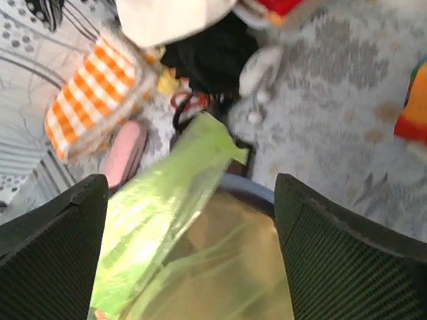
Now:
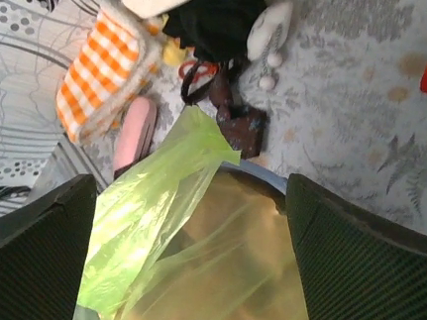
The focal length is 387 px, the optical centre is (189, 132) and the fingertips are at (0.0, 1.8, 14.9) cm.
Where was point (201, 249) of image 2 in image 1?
[204, 257]
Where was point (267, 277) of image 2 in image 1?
[262, 291]
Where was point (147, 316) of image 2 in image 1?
out of view
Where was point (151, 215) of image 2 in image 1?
[164, 209]
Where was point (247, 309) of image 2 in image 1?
[243, 318]
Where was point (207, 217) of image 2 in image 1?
[210, 229]
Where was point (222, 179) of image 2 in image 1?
[223, 198]
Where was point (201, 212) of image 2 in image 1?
[205, 223]
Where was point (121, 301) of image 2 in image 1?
[127, 300]
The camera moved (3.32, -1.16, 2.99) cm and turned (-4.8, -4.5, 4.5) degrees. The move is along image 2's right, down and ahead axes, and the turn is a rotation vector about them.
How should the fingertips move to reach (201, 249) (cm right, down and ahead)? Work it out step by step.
Same point in image 1: (204, 257)
Lens distortion: small
Without the rotation = (204, 257) rotated by (4.8, 4.5, -4.5) degrees = (242, 220)
Shift in x = 242 - 201 = 41 px
Pixels from centre = 242 - 189 = 53 px
Depth = (focal length * move right - pixels from centre * move ahead) / shift = (387 * 3.32 - 53 * 2.99) / 41 = (1284.84 - 158.47) / 41 = 1126.37 / 41 = 27.5 cm
Right of the camera = (x - centre x) * depth / focal length = (201 - 189) * 27.5 / 387 = 0.9 cm
Down from the camera = (y - centre y) * depth / focal length = (249 - 132) * 27.5 / 387 = 8.3 cm
Offset = (right, down, depth) - fingertips = (0.9, 8.3, 27.5) - (0.0, 1.8, 14.9) = (0.9, 6.5, 12.6) cm
Between the fingers? no
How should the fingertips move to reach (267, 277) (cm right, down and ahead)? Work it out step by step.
Same point in image 1: (262, 291)
Lens distortion: small
Without the rotation = (262, 291) rotated by (4.8, 4.5, -4.5) degrees = (302, 250)
Shift in x = 302 - 267 = 35 px
Pixels from centre = 302 - 189 = 113 px
Depth = (focal length * move right - pixels from centre * move ahead) / shift = (387 * 3.32 - 113 * 2.99) / 35 = (1284.84 - 337.87) / 35 = 946.97 / 35 = 27.1 cm
Right of the camera = (x - centre x) * depth / focal length = (267 - 189) * 27.1 / 387 = 5.5 cm
Down from the camera = (y - centre y) * depth / focal length = (277 - 132) * 27.1 / 387 = 10.2 cm
Offset = (right, down, depth) - fingertips = (5.5, 10.2, 27.1) - (0.0, 1.8, 14.9) = (5.5, 8.4, 12.2) cm
Between the fingers? no
